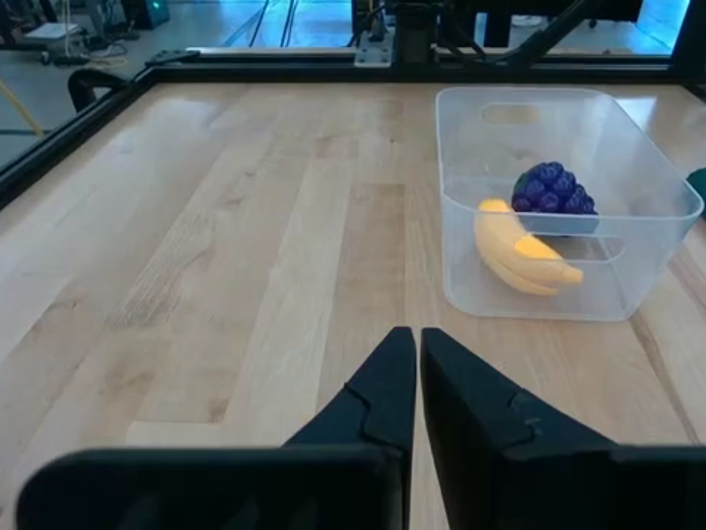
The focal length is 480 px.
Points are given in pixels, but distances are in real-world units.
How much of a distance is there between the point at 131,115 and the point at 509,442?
63.1cm

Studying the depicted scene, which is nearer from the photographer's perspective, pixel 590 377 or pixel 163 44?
pixel 590 377

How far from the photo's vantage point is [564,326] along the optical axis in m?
0.28

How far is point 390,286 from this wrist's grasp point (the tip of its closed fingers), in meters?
0.21

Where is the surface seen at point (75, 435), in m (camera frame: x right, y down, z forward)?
(-0.138, 0.085, 0.242)

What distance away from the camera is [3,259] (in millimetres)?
363

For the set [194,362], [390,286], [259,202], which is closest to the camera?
[194,362]

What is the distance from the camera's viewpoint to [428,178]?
0.43 meters

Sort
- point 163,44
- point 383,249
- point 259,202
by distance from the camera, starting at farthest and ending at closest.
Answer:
point 163,44, point 259,202, point 383,249

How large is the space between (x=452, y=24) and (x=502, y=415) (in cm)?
68.4

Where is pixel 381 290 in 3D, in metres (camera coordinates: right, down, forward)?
(0.020, 0.017, 0.318)

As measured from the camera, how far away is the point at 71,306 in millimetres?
318

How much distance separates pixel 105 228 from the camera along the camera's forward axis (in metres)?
0.39

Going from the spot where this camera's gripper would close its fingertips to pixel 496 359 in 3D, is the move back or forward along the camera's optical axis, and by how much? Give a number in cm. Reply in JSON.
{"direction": "forward", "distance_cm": 15.9}

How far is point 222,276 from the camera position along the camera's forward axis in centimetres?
33.8

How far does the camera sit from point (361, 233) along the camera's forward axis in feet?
1.22

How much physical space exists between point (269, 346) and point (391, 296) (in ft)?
0.28

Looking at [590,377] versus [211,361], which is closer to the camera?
[590,377]

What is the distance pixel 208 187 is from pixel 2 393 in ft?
0.75

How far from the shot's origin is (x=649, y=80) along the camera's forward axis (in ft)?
2.02

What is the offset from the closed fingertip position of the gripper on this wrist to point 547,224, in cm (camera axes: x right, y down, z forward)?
(8.3, -4.1, 12.7)

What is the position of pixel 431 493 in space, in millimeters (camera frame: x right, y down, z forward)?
(35, 103, 210)

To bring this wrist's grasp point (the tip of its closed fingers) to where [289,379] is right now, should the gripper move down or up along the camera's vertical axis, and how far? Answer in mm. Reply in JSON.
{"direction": "down", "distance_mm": 43}

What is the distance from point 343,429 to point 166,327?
0.26 m

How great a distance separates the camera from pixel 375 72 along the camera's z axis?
2.123ft

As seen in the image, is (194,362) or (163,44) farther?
(163,44)

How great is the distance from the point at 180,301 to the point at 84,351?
61 mm
